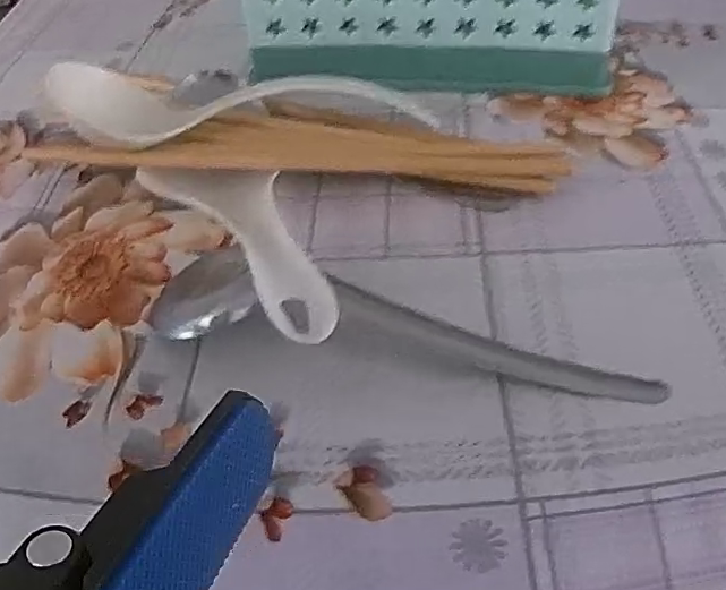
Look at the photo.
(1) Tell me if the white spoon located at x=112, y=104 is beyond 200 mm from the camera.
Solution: Yes
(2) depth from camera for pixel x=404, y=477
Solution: 199 mm
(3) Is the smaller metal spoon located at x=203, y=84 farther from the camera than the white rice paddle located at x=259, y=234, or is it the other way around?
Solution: The smaller metal spoon
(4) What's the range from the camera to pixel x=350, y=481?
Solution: 199 mm
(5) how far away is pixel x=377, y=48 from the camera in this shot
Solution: 310 mm
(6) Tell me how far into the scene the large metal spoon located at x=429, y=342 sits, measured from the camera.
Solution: 230 mm
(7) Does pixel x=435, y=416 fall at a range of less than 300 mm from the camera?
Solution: Yes
